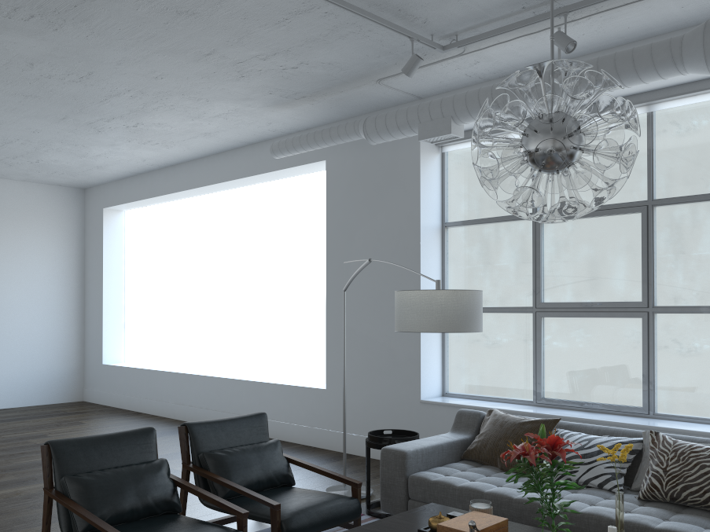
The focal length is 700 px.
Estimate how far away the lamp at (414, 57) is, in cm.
454.2
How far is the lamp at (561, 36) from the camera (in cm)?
414.9
